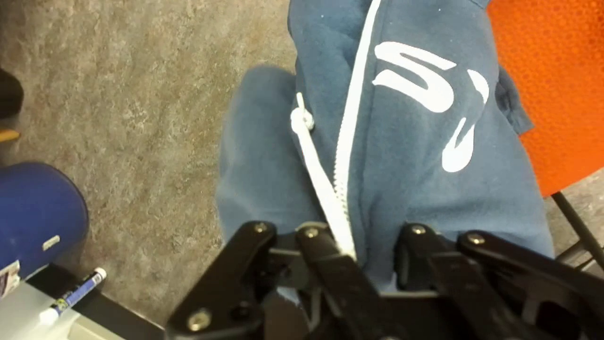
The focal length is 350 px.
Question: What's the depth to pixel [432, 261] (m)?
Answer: roughly 0.101 meters

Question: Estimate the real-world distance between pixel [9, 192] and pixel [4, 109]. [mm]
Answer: roughly 386 millimeters

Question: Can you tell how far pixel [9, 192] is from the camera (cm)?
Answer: roughly 132.6 centimeters

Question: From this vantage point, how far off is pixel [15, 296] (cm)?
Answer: roughly 152.6 centimeters

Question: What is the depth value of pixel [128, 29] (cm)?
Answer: roughly 130.6 centimeters

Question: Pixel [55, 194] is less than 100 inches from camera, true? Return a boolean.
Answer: true

